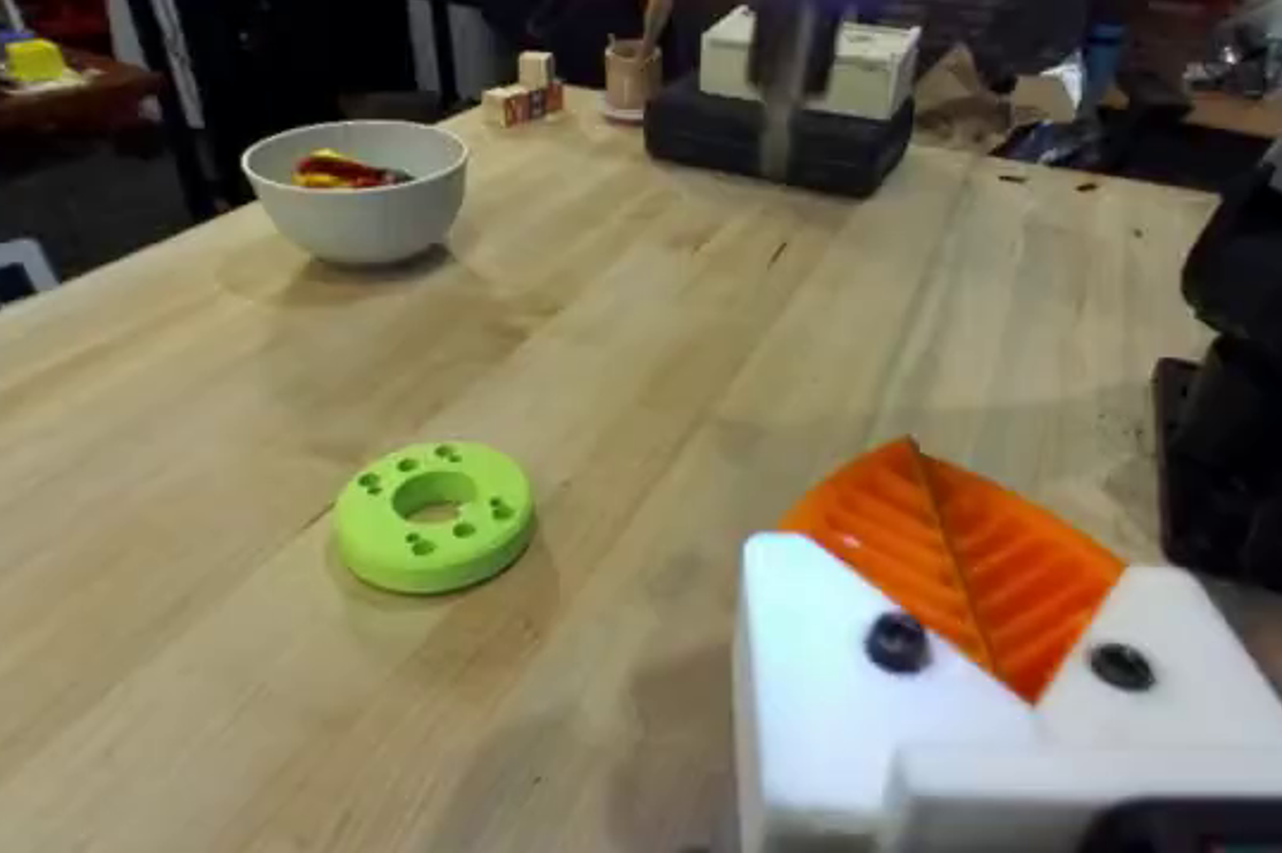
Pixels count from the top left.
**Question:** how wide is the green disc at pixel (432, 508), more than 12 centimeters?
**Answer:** no

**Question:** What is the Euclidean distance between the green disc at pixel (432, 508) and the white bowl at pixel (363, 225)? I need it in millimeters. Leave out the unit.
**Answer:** 255

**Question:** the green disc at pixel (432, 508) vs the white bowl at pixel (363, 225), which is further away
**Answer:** white bowl

